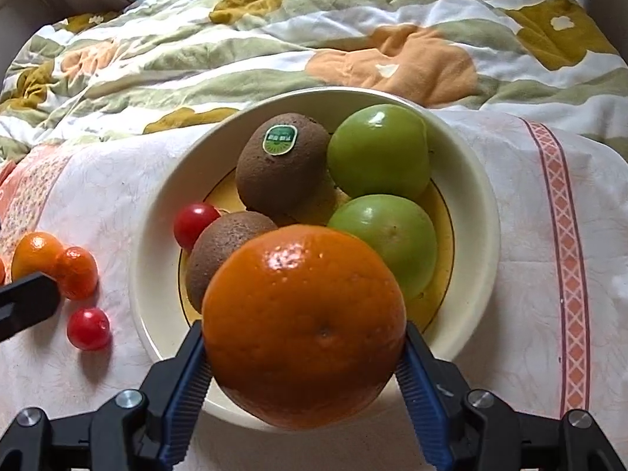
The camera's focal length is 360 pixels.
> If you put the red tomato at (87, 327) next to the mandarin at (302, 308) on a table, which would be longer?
the mandarin
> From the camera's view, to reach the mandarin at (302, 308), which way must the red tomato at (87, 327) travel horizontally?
right
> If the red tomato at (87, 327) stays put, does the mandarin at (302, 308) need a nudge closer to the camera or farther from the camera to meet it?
farther
